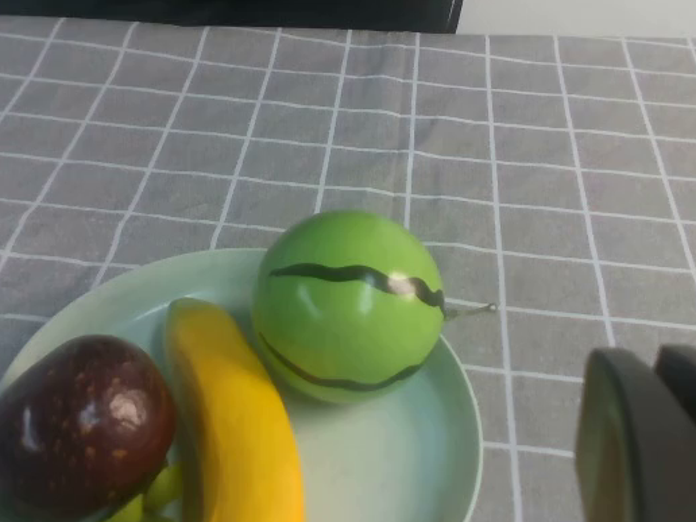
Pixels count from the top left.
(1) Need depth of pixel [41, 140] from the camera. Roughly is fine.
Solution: ~51 centimetres
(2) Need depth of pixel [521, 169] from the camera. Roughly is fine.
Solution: ~52 centimetres
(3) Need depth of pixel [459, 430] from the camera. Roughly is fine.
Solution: ~35 centimetres
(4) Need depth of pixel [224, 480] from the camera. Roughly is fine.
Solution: ~28 centimetres
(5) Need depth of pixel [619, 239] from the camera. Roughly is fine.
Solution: ~47 centimetres
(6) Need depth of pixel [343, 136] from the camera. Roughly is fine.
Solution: ~54 centimetres
